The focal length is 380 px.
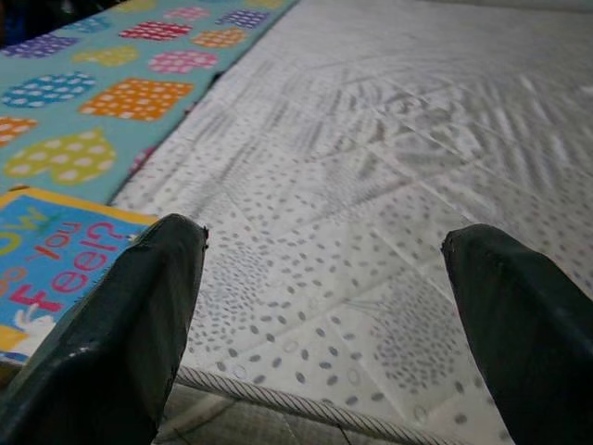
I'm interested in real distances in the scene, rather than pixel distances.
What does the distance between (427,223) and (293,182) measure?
6.17 inches

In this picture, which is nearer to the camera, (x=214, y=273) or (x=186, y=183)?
(x=214, y=273)

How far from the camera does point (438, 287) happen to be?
0.328 m

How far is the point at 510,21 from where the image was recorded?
1.048 meters

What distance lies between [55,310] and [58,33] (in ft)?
2.679

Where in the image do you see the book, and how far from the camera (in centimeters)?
(56, 269), 32.4 centimeters

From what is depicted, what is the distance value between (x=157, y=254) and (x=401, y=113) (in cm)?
57.7

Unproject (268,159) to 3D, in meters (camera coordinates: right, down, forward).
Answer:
(-0.034, -0.073, 0.479)

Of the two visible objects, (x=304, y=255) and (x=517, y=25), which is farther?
(x=517, y=25)

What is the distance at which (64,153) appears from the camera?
18.90 inches

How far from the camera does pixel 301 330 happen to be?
29.4cm

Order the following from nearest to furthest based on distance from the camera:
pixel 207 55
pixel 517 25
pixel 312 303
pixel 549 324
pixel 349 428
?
pixel 549 324
pixel 349 428
pixel 312 303
pixel 207 55
pixel 517 25

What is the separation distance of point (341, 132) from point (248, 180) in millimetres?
173

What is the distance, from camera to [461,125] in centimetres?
56.4

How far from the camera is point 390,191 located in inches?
17.05

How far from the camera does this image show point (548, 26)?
101.4cm

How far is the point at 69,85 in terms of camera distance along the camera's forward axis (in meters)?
0.640

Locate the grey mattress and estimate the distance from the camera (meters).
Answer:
(389, 205), 0.413 meters

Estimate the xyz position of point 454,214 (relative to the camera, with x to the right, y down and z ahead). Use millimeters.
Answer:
(171, -3, 404)
